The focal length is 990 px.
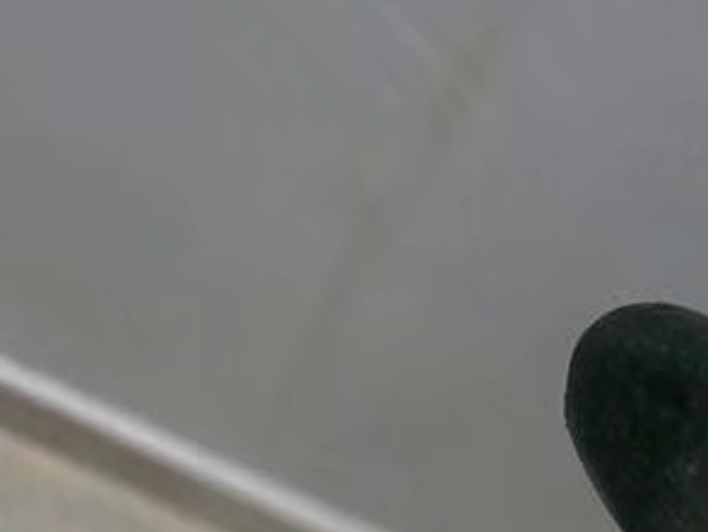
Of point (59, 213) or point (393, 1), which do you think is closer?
point (393, 1)

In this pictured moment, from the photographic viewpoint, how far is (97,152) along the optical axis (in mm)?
487

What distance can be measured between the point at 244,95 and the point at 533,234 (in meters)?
0.146

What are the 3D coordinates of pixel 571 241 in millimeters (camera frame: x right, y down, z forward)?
(97, -11, 463)

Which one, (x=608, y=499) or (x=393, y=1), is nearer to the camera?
(x=608, y=499)

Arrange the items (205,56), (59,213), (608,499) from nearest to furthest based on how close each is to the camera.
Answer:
(608,499)
(205,56)
(59,213)

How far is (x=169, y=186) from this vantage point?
494 millimetres

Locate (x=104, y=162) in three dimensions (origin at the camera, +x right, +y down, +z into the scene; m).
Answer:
(-0.128, -0.053, 0.490)

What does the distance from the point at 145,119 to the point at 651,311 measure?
389 millimetres

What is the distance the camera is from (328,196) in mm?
474

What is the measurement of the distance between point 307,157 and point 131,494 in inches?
16.11

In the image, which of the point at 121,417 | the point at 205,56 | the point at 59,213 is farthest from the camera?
the point at 121,417

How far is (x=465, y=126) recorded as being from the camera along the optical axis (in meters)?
0.423

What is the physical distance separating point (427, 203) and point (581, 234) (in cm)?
6.9

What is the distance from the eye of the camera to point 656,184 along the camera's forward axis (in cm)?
42.6

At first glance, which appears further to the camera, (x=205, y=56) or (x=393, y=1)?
(x=205, y=56)

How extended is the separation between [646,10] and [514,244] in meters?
0.137

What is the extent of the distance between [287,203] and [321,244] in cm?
3.2

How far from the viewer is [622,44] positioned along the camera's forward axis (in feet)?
1.239

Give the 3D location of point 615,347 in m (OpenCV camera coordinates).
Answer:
(0.025, 0.008, 0.101)

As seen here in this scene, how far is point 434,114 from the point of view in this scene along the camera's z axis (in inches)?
16.62

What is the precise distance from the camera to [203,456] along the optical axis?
710 millimetres

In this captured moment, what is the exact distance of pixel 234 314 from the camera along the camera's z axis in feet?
1.864
